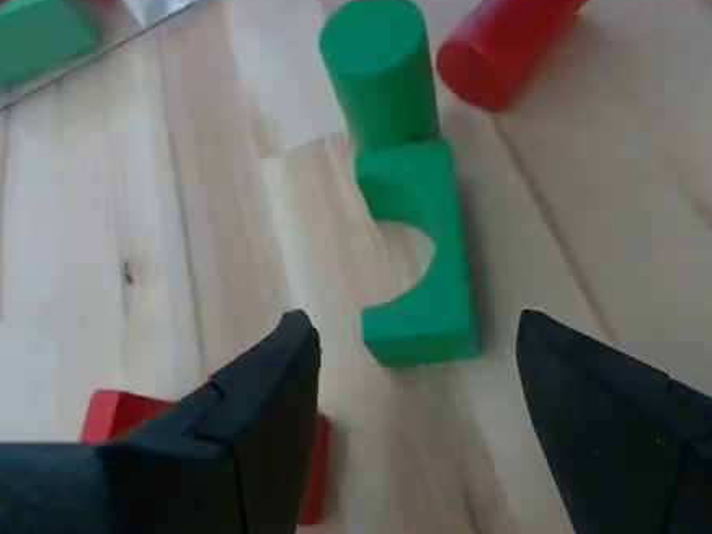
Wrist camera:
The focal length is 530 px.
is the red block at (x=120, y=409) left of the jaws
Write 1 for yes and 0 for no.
1
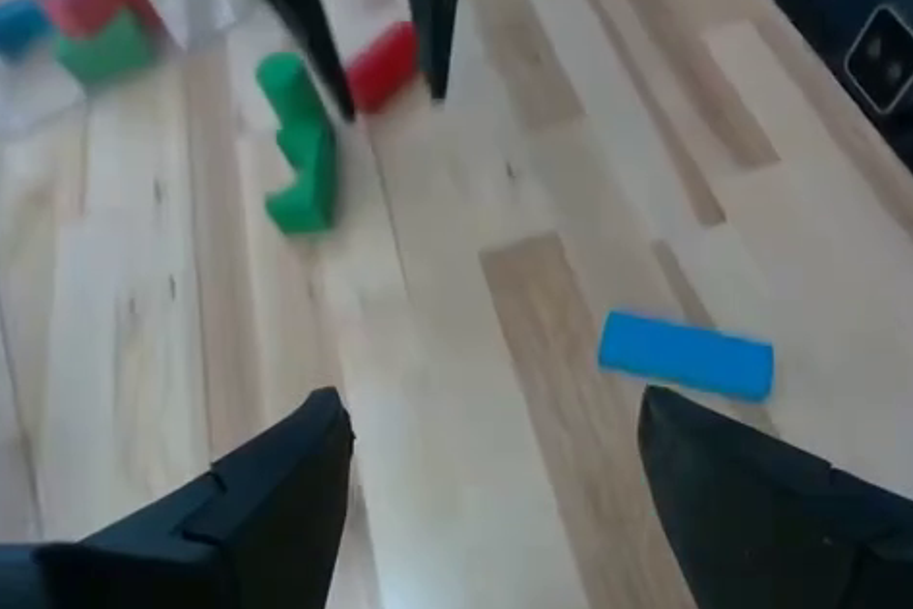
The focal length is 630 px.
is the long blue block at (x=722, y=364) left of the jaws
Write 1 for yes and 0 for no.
0
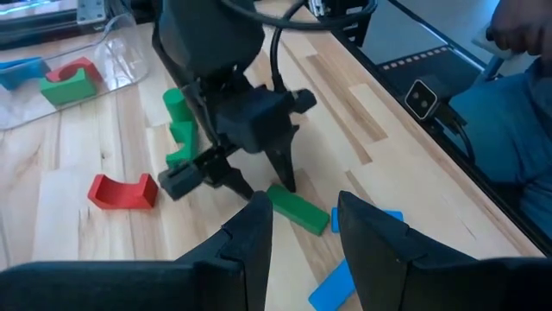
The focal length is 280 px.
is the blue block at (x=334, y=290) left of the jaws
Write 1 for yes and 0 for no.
0
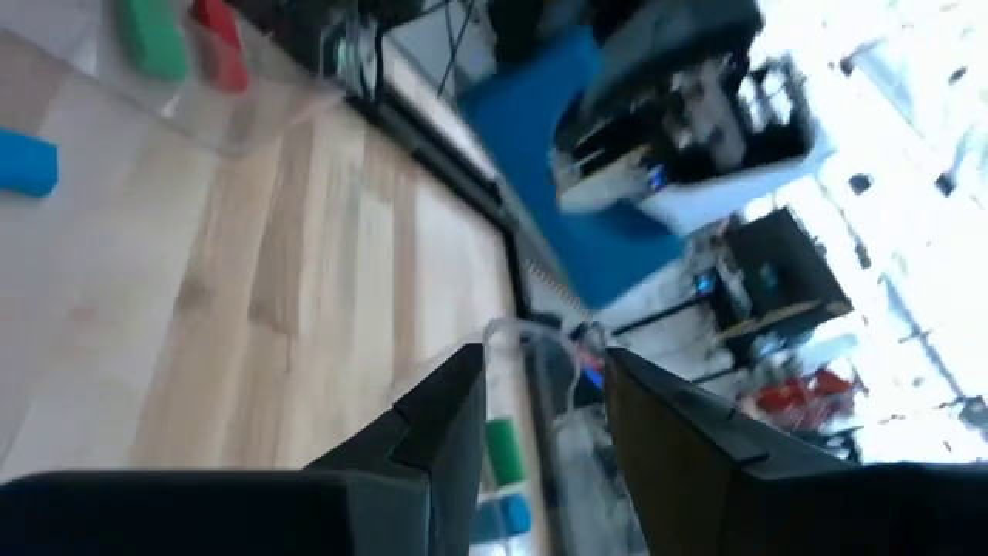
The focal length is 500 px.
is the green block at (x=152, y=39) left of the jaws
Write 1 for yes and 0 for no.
1
